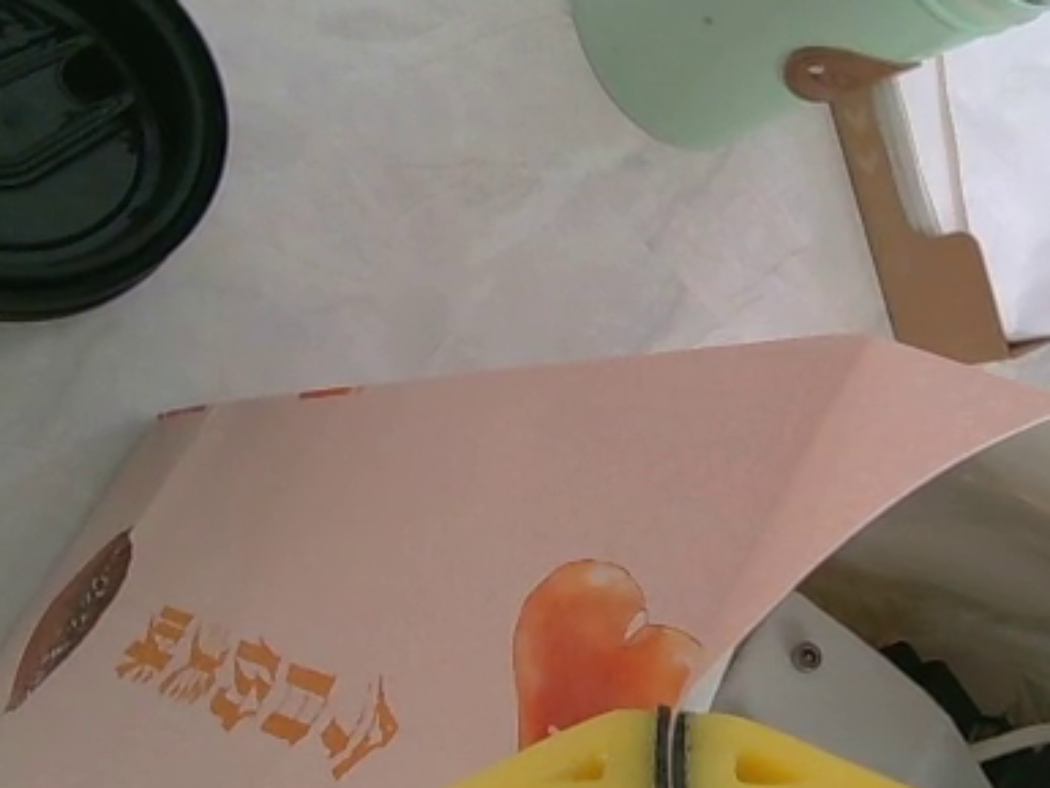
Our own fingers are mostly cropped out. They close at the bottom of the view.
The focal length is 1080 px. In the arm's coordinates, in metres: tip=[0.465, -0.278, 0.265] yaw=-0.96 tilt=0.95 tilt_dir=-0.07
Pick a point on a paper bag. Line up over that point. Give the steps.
Paper bag: at (331, 598)
Spot straight below the gripper: (297, 714)
Offset right in the image ≈ 0.010 m
Offset up in the image ≈ 0.018 m
Image right, in the arm's axes = (cos(yaw), sin(yaw)) = (cos(-0.96), sin(-0.96)) = (0.574, -0.819)
Image up, in the arm's axes = (-sin(yaw), cos(yaw)) = (0.819, 0.574)
Move = offset right · image right + offset up · image up = 0.010 · (0.574, -0.819) + 0.018 · (0.819, 0.574) = (0.020, 0.002) m
New position = tip + move = (0.465, -0.278) + (0.020, 0.002) = (0.485, -0.276) m
Length of the move = √(0.020² + 0.002²) = 0.02010 m
Lined up already (within 0.02 m)? 0.02010 ≥ 0.02, so no
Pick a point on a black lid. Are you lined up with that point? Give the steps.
Black lid: at (39, 159)
Spot straight below the gripper: (297, 714)
Offset right in the image ≈ -0.021 m
Offset up in the image ≈ 0.121 m
Image right, in the arm's axes = (cos(yaw), sin(yaw)) = (cos(-0.96), sin(-0.96)) = (0.574, -0.819)
Image up, in the arm's axes = (-sin(yaw), cos(yaw)) = (0.819, 0.574)
Move = offset right · image right + offset up · image up = -0.021 · (0.574, -0.819) + 0.121 · (0.819, 0.574) = (0.087, 0.087) m
New position = tip + move = (0.465, -0.278) + (0.087, 0.087) = (0.552, -0.191) m
Length of the move = √(0.087² + 0.087²) = 0.123 m
Lined up (within 0.02 m)? 0.123 ≥ 0.02, so no
